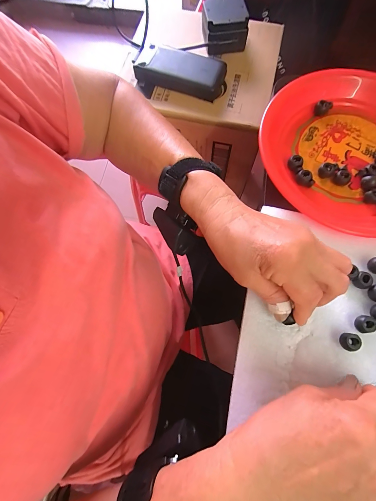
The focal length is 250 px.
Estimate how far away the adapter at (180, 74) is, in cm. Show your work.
Edge pixels: (133, 64), (225, 86)
Actual span ≈ 17.2 cm
Apparent span = √((225 − 133)² + (86 − 64)²) = 95 px
Distance = focal length × actual span / apparent span = 250 × 17.2 / 95 = 45.3 cm
